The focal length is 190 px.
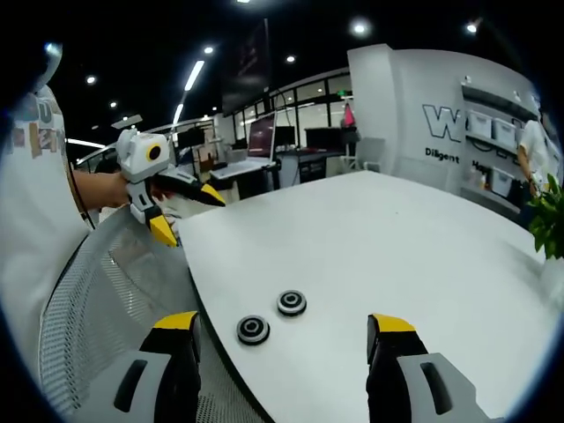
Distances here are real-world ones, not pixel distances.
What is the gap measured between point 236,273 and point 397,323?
290 mm

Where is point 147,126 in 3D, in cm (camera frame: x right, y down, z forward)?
(-345.3, -241.7, 329.2)

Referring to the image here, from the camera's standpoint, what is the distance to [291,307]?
0.240 m

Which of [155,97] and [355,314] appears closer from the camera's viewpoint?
[355,314]

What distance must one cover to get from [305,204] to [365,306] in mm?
426

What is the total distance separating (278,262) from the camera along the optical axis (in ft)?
1.192

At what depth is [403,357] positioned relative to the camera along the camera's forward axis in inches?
2.77

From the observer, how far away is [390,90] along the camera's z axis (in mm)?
1504

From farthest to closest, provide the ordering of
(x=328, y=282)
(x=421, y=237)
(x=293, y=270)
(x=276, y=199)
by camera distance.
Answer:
(x=276, y=199)
(x=421, y=237)
(x=293, y=270)
(x=328, y=282)

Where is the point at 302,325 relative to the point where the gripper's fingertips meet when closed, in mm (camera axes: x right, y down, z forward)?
(21, 82, 105)

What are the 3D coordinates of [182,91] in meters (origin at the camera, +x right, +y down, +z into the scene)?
(-2.034, -2.624, 2.630)

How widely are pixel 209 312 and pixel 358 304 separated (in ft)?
0.766

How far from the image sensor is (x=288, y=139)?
99.55 inches

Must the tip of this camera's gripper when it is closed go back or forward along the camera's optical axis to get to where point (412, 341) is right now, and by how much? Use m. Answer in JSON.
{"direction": "back", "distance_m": 0.043}

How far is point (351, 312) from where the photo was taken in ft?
0.793

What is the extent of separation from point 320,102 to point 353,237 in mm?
3481

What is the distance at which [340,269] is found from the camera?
33.2 cm

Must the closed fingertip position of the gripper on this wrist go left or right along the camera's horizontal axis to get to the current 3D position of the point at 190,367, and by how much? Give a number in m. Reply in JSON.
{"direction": "left", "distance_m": 0.067}

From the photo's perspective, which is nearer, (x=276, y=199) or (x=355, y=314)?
(x=355, y=314)

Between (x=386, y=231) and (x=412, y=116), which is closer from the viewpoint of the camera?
(x=386, y=231)

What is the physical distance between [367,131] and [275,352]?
2433 millimetres

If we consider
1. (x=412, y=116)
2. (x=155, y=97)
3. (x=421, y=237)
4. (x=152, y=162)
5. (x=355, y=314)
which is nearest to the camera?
(x=152, y=162)

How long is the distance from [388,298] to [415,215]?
40.5 cm

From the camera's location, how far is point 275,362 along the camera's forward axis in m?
0.181

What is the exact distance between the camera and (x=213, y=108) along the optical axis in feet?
12.683

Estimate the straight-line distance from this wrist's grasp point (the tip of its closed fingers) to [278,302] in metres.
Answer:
0.135

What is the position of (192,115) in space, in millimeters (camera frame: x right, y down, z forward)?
(-2388, -2764, 3844)
